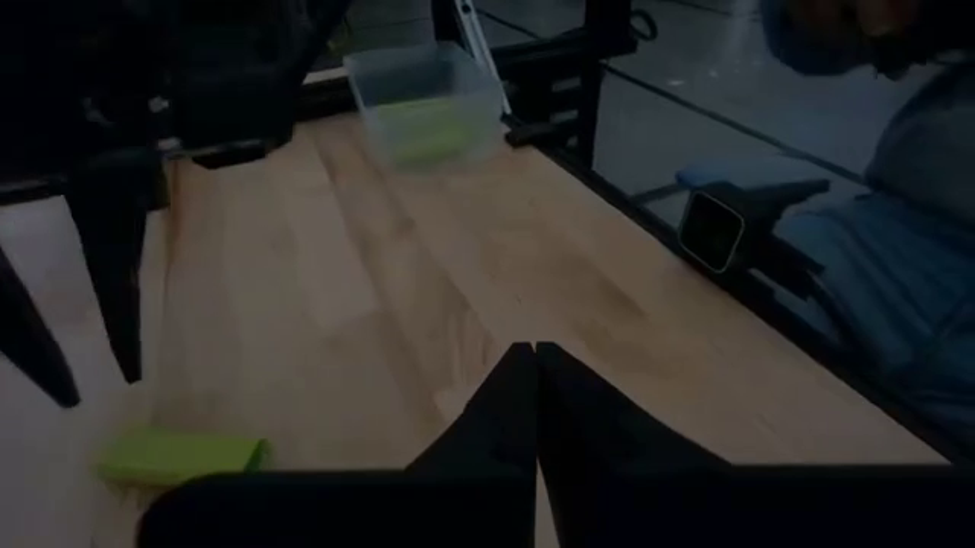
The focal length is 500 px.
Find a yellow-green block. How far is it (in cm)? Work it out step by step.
Position in the image: (154, 458)
Endpoints: (105, 454), (260, 466)
Apparent size = sqrt((260 - 105)**2 + (466 - 454)**2) = 155 px
Real size ~ 7.3 cm
Depth = focal length * real size / apparent size = 500 * 7.3 / 155 = 23.5 cm
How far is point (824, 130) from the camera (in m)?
2.272
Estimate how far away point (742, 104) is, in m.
2.567
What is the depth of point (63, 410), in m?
0.268
